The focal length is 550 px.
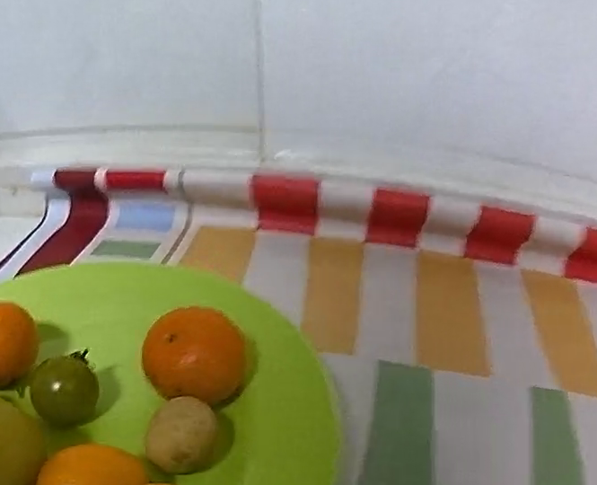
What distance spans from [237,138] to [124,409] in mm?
200

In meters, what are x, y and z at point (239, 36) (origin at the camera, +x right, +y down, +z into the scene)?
(-0.030, -0.127, 0.322)

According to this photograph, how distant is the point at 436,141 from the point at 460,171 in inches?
0.95

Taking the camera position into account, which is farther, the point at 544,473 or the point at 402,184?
the point at 402,184

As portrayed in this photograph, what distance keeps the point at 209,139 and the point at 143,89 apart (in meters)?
0.06

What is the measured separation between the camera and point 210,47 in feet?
1.07

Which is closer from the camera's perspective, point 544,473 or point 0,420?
point 0,420

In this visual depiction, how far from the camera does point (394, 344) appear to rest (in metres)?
0.27

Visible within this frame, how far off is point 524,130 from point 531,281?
0.09 meters

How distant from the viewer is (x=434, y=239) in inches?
13.61

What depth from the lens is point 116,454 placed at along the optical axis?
16.3 centimetres

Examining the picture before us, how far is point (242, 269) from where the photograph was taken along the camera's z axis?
319mm

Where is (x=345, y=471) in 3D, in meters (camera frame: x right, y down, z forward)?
(0.020, 0.086, 0.199)

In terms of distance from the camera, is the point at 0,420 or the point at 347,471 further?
the point at 347,471

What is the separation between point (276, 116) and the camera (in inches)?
13.58

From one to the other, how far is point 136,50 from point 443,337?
0.25 m

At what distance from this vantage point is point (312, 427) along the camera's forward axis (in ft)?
0.64

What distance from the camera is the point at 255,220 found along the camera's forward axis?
36.1 cm

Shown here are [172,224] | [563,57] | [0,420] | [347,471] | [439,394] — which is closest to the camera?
[0,420]

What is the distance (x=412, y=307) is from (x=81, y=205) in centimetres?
23.6

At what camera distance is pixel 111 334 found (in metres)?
0.25

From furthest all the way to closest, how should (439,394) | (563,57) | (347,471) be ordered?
1. (563,57)
2. (439,394)
3. (347,471)

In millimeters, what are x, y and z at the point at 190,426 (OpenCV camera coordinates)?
(-37, 63, 180)
